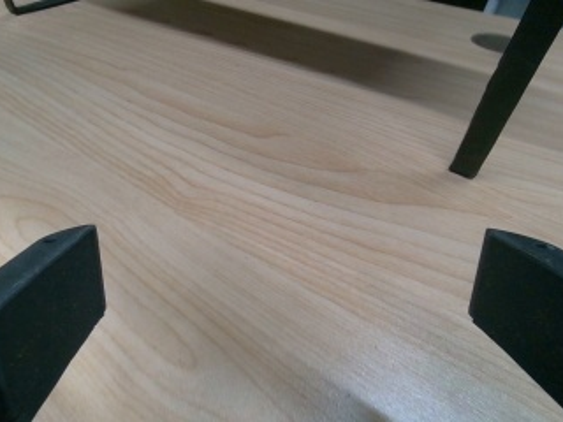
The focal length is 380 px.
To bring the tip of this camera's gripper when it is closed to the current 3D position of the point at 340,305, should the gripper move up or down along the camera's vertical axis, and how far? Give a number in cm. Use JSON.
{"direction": "down", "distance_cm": 2.9}

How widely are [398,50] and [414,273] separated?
251mm

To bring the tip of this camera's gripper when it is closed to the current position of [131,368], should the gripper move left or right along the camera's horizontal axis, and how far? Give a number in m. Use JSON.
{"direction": "left", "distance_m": 0.048}

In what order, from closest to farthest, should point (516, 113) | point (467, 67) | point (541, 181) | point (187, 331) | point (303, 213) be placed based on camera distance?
point (187, 331) < point (303, 213) < point (541, 181) < point (516, 113) < point (467, 67)

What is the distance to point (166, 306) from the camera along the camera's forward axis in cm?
13.7

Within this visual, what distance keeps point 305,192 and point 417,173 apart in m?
0.066

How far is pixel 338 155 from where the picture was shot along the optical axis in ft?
0.712

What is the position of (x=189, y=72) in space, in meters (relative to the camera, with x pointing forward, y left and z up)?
(0.277, 0.068, 0.102)

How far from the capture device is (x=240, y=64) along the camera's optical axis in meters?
0.294

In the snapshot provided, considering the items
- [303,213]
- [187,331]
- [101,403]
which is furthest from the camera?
[303,213]

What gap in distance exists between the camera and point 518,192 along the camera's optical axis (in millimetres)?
208

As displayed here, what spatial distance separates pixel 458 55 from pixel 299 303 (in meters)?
0.301

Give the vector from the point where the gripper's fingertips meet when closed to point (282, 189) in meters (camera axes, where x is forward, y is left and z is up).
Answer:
(0.079, 0.000, 0.017)

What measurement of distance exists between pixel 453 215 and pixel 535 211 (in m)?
0.044

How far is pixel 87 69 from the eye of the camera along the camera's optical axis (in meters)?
0.268

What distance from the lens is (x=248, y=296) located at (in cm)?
14.4

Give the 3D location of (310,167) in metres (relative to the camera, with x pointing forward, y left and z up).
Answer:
(0.206, -0.015, 0.023)

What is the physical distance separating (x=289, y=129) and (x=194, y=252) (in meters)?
0.108

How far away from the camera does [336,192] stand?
0.193 metres

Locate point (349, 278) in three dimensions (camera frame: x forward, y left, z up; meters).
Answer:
(0.156, -0.027, -0.027)

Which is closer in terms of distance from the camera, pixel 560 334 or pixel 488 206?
pixel 560 334

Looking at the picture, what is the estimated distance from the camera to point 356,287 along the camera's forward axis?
0.153m

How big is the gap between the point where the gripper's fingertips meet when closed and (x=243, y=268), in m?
0.047

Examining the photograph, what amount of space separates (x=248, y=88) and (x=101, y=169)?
0.401 ft

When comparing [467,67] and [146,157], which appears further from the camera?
[467,67]

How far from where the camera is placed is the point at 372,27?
15.04 inches

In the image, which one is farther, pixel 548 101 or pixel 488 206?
pixel 548 101
